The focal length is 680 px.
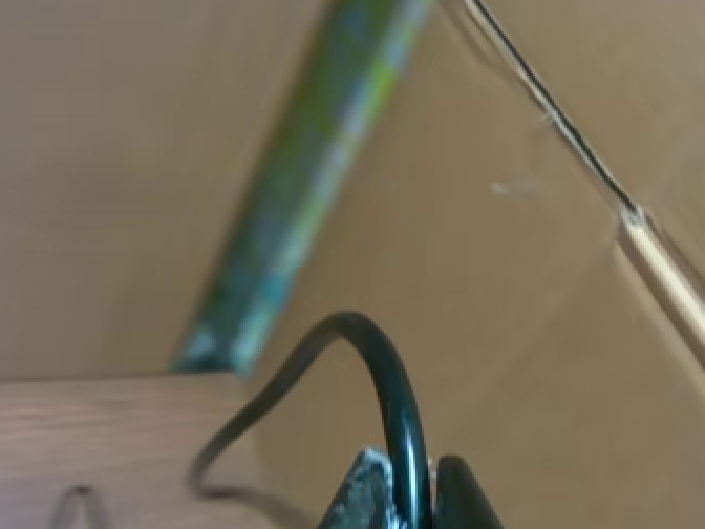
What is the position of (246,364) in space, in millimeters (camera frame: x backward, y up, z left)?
(-691, -97, 102)

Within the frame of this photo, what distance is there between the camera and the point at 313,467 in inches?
21.64

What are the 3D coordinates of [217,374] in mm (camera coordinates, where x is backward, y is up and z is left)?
(-690, -107, 130)

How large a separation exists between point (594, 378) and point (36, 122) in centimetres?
35.7

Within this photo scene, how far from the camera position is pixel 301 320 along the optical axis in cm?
58.6

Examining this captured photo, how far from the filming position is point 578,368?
0.306 metres

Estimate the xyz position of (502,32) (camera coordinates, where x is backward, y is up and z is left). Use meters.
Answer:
(-0.362, 0.127, -0.083)

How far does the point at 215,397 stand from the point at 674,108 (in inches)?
20.50

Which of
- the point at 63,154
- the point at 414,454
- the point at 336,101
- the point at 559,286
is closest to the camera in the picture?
the point at 414,454

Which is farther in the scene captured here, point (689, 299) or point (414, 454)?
point (689, 299)

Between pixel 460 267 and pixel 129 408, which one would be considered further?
pixel 129 408

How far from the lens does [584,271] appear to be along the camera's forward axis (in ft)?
0.999

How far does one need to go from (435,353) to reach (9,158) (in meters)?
0.292

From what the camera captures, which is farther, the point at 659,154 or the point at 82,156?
the point at 82,156

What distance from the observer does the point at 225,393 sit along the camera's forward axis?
0.679m

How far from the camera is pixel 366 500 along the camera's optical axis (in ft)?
0.251

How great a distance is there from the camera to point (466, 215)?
0.385 metres

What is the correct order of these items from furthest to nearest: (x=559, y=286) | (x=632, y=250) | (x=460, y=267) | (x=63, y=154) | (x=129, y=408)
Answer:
(x=129, y=408) → (x=63, y=154) → (x=460, y=267) → (x=559, y=286) → (x=632, y=250)

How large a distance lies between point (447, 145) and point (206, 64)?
0.527 feet

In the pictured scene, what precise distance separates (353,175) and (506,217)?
0.182 meters

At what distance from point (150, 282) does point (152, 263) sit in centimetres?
2.3

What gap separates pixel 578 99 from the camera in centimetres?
31.0

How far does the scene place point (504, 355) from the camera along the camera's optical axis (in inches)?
13.83
